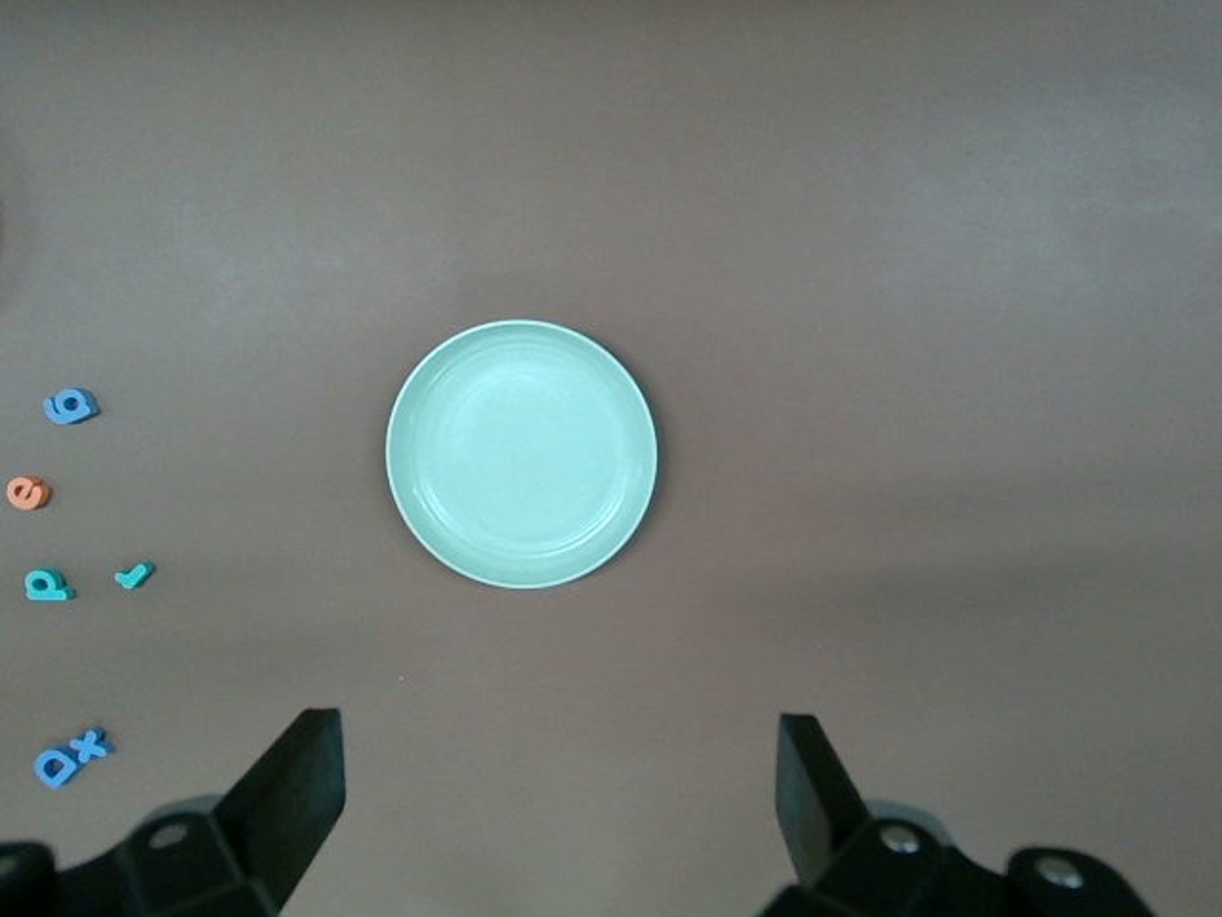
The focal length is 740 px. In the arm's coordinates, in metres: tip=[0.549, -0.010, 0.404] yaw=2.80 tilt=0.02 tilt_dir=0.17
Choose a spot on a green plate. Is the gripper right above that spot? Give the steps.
Green plate: at (520, 438)
Spot straight below the gripper: (607, 473)
Gap right in the picture ≈ -0.066 m
Gap up in the picture ≈ 0.027 m
Picture right, in the arm's axes = (cos(yaw), sin(yaw)) = (cos(2.80), sin(2.80)) = (-0.942, 0.335)
Picture up, in the arm's axes = (-sin(yaw), cos(yaw)) = (-0.335, -0.942)
Move = gap right * picture right + gap up * picture up = -0.066 * (-0.942, 0.335) + 0.027 * (-0.335, -0.942) = (0.053, -0.048) m
Goal = tip + move = (0.549, -0.010) + (0.053, -0.048) = (0.602, -0.058) m
Length of the move = sqrt(0.053^2 + (-0.048)^2) = 0.072 m
Lined up (within 0.02 m)? 0.072 >= 0.02, so no
